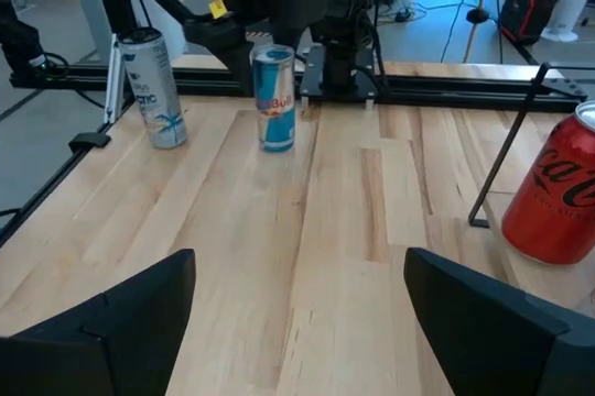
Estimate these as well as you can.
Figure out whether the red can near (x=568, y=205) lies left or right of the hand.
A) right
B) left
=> A
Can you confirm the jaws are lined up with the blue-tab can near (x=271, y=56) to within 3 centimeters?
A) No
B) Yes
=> A
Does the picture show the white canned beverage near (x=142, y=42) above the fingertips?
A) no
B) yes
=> B
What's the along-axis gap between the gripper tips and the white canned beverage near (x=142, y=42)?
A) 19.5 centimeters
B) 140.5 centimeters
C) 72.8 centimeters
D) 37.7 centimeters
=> D
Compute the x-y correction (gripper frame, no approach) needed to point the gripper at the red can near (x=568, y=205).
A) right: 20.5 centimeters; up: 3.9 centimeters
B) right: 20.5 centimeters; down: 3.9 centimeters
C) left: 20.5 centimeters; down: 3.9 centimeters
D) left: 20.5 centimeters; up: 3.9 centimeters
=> B
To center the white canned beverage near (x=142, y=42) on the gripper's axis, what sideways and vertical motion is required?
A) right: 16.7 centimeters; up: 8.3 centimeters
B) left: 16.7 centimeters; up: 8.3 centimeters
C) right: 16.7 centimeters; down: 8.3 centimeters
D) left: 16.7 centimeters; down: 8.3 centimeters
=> B
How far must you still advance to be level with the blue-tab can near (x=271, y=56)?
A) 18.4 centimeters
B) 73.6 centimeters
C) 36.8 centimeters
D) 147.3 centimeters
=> C
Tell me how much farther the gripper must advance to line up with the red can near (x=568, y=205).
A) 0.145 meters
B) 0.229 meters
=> A
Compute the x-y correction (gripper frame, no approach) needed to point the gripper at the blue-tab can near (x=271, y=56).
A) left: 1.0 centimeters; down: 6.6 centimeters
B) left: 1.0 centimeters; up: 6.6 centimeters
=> B
